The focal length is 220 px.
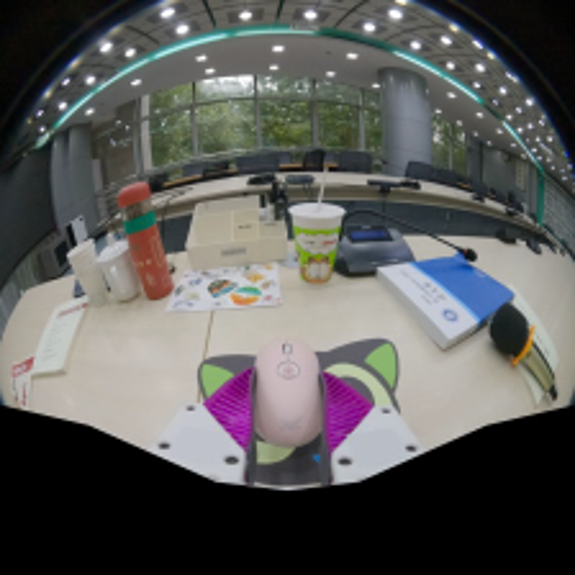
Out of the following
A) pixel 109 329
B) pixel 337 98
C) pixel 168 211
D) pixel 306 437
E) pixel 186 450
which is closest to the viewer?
pixel 186 450

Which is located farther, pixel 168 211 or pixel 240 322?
pixel 168 211

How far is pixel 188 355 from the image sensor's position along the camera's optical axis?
0.278m

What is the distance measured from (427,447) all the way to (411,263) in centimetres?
36.7

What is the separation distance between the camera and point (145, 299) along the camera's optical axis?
1.271ft

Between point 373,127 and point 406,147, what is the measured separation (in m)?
2.172

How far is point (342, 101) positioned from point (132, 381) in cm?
599.7

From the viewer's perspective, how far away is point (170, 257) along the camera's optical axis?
0.537 meters

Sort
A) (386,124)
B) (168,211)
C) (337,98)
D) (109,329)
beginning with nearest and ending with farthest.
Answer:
(109,329) < (168,211) < (386,124) < (337,98)

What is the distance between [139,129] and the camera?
3.082 metres

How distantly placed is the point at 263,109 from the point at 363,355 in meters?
5.342

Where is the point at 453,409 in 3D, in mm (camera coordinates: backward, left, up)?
(-179, -198, -147)

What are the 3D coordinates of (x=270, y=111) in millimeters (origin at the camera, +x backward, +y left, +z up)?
(-3815, 377, 3865)

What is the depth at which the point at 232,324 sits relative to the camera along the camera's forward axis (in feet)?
1.080

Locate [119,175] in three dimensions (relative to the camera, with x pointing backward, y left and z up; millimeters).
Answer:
(-3456, 3806, 2505)

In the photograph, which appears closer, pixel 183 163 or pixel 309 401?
pixel 309 401

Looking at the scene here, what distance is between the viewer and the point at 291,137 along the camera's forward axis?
426.3cm

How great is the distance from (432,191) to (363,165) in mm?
1320

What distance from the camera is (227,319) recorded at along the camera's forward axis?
338mm

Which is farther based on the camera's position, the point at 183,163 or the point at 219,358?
the point at 183,163

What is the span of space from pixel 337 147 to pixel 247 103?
236.5 centimetres

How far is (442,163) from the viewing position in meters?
4.805

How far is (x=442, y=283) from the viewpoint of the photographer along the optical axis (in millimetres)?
349
